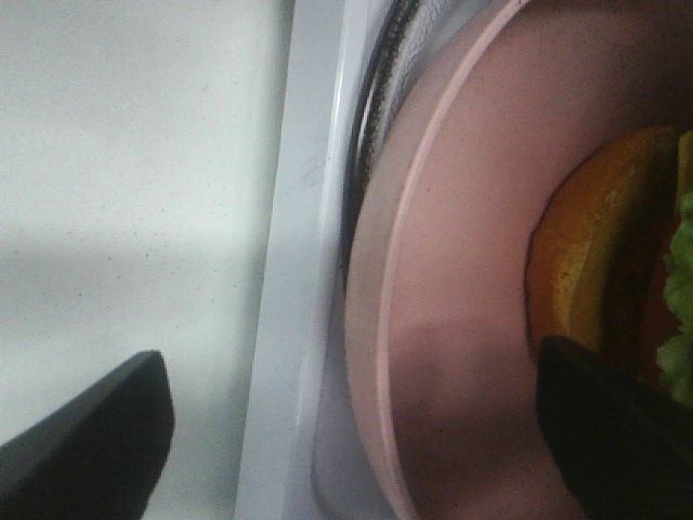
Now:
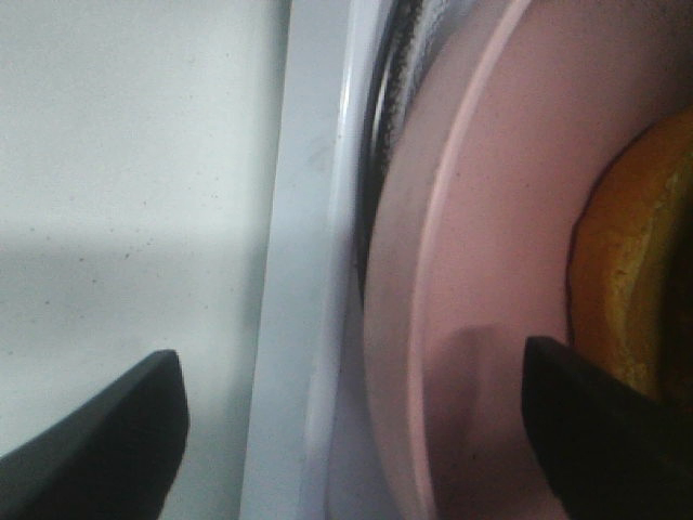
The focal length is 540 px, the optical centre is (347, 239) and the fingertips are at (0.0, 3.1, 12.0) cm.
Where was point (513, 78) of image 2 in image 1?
[476, 107]
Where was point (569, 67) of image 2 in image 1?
[528, 96]
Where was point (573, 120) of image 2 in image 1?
[531, 142]
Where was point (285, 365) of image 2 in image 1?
[278, 349]
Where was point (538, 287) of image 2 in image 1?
[499, 287]
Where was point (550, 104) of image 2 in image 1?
[507, 131]
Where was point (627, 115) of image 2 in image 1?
[579, 139]
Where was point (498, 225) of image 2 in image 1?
[462, 233]
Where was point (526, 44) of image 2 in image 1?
[487, 78]
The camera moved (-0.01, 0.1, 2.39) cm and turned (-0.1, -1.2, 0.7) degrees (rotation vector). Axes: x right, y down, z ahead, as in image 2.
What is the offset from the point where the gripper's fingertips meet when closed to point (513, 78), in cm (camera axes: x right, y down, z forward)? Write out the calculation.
Same point in image 1: (476, 107)
Lens distortion: small
Corrected for the turn = (476, 107) rotated by (0.1, 1.2, -0.7) degrees = (486, 104)
Disparity in x = 486 - 513 = -27 px
Pixels from centre = 486 - 347 = 139 px
Depth = (focal length * move right - pixels from centre * move ahead) / disparity = (540 * (-0.01) - 139 * 2.39) / (-27) = (-5.4 - 332.21) / (-27) = -337.61 / (-27) = 12.5 cm
Right of the camera = (x - centre x) * depth / focal length = (513 - 347) * 12.5 / 540 = 3.8 cm
Down from the camera = (y - centre y) * depth / focal length = (78 - 239) * 12.5 / 540 = -3.7 cm
From the fingertips = (right, down, depth) - fingertips = (3.8, -3.7, 12.5) - (0.0, 3.1, 12.0) = (3.8, -6.8, 0.5) cm
Is that point where the fingertips would close? no
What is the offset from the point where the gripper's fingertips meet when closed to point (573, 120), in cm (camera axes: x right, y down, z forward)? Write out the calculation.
Same point in image 1: (531, 142)
Lens distortion: small
Corrected for the turn = (531, 142) rotated by (0.1, 1.2, -0.7) degrees = (543, 138)
Disparity in x = 543 - 573 = -30 px
Pixels from centre = 543 - 347 = 196 px
Depth = (focal length * move right - pixels from centre * move ahead) / disparity = (540 * (-0.01) - 196 * 2.39) / (-30) = (-5.4 - 468.44) / (-30) = -473.84 / (-30) = 15.8 cm
Right of the camera = (x - centre x) * depth / focal length = (573 - 347) * 15.8 / 540 = 6.6 cm
Down from the camera = (y - centre y) * depth / focal length = (120 - 239) * 15.8 / 540 = -3.5 cm
From the fingertips = (right, down, depth) - fingertips = (6.6, -3.5, 15.8) - (0.0, 3.1, 12.0) = (6.6, -6.6, 3.8) cm
Is that point where the fingertips would close? no
